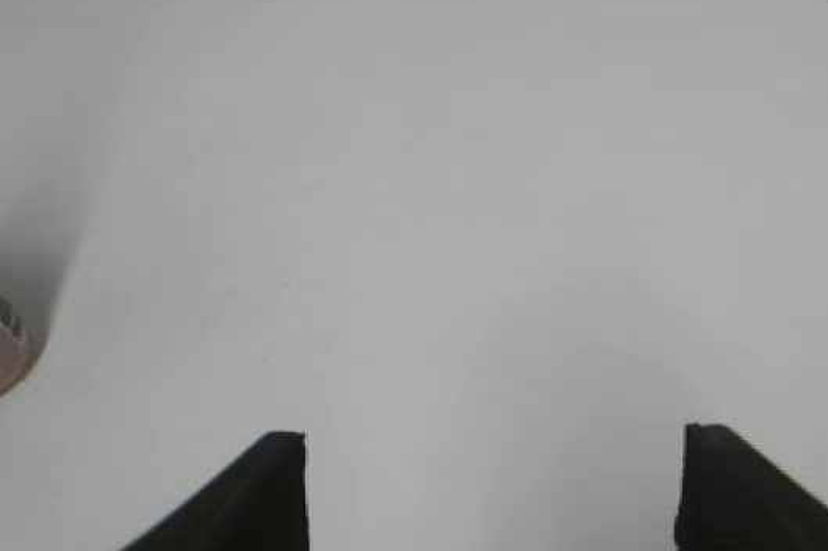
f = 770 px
<question>How far is the bottle @ (16, 342) laterally from where the fingertips are? Roughly is fine.</question>
<answer>About 24 centimetres to the left.</answer>
<question>How far forward until the jaws are level with the bottle @ (16, 342)? Roughly is fine.</question>
<answer>Approximately 26 centimetres.</answer>
